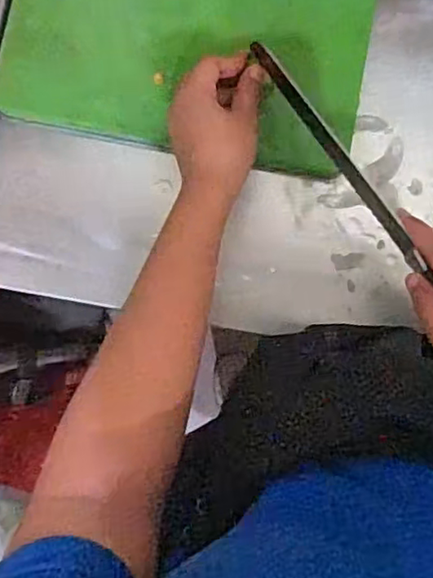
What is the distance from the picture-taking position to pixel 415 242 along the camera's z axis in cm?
40.9

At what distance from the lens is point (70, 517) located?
343 mm

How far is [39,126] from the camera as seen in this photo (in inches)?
19.86

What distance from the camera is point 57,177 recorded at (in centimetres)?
50.6

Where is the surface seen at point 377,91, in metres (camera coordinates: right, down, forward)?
(0.138, -0.169, 0.509)

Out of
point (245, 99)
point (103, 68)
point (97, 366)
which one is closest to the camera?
point (97, 366)

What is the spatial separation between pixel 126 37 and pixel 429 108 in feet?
0.834

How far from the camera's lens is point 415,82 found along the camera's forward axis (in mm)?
505

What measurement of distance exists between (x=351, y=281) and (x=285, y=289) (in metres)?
0.054

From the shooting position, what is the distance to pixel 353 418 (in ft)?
1.242

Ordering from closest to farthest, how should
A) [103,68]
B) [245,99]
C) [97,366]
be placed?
[97,366] → [245,99] → [103,68]

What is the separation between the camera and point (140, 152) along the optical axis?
500 mm

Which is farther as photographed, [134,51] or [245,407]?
[134,51]

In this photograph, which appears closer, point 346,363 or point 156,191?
point 346,363

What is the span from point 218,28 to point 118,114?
107mm

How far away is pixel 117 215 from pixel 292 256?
14.5cm

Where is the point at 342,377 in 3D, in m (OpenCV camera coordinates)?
(0.081, 0.056, 0.388)

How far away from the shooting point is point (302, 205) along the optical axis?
501 millimetres

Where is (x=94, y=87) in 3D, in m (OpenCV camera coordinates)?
(-0.096, -0.161, 0.499)

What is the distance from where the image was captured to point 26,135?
0.505 metres

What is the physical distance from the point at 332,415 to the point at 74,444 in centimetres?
15.3

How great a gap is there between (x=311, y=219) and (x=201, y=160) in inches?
4.88

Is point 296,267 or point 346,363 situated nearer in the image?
point 346,363
